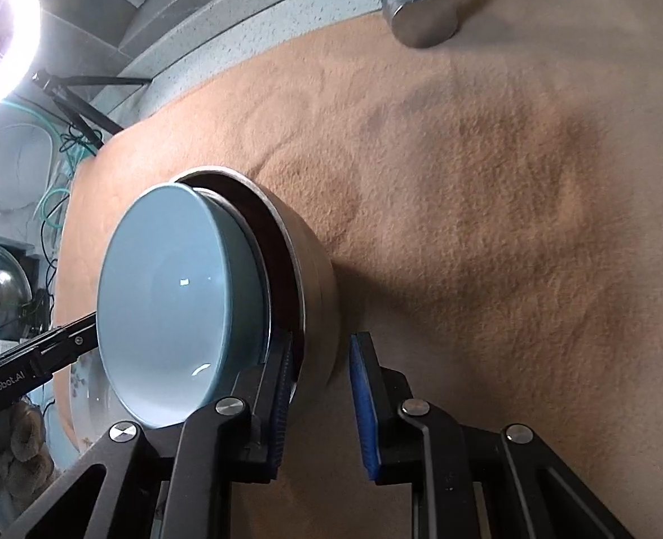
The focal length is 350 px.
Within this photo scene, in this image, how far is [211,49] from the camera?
0.380 meters

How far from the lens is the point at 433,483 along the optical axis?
54 mm

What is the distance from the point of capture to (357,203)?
19.4cm

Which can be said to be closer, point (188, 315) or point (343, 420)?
point (188, 315)

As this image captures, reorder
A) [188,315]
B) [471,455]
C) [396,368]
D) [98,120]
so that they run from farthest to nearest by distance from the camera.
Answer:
[98,120] → [396,368] → [188,315] → [471,455]

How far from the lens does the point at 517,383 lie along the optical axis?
13.9cm

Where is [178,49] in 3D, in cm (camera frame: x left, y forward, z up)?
(22.2, 40.1, 32.2)

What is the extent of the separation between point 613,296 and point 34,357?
0.278 m

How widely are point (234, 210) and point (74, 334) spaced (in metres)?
0.125

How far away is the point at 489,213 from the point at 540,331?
0.062 metres

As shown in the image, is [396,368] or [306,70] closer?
[396,368]

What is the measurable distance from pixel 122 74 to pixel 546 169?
611 mm

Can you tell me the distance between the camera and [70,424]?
1.251 feet

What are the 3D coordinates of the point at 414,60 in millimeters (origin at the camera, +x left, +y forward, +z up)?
(-53, 184, 129)

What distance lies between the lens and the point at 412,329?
0.552 feet

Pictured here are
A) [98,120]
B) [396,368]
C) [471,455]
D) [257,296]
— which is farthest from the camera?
[98,120]

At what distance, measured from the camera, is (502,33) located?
156 millimetres

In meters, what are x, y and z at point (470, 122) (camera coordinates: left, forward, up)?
(-0.076, 0.165, 0.078)

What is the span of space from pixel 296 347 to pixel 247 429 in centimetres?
4.8

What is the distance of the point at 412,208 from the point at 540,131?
8.2cm

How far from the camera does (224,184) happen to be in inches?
5.45

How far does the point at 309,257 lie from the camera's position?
0.130 m

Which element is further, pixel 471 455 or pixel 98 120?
pixel 98 120
